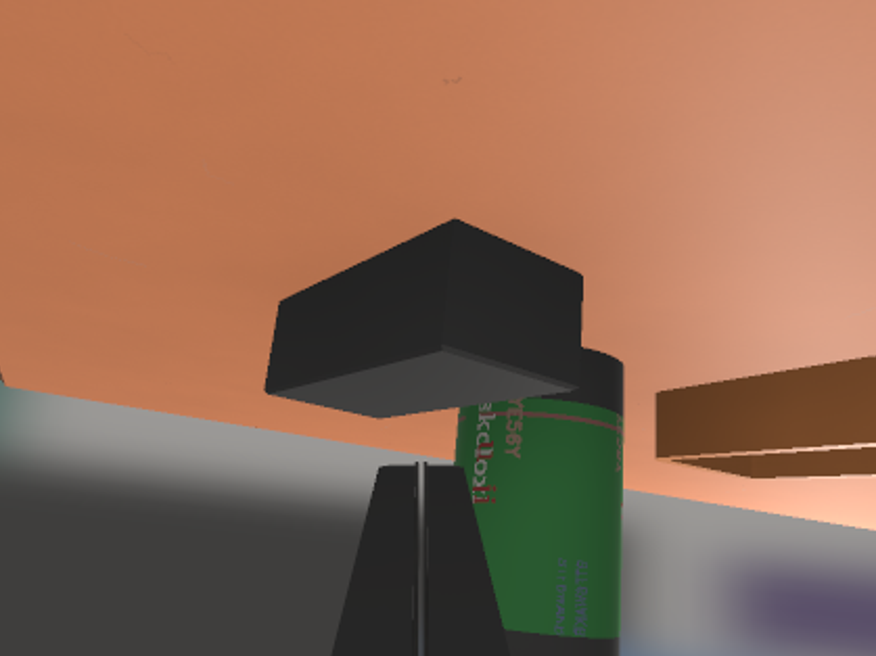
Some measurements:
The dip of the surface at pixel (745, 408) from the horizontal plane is 90°.
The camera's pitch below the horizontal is 17°.
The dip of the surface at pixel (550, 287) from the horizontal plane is 90°.
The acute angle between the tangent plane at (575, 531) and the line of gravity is 0°.
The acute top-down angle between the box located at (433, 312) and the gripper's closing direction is 53°.
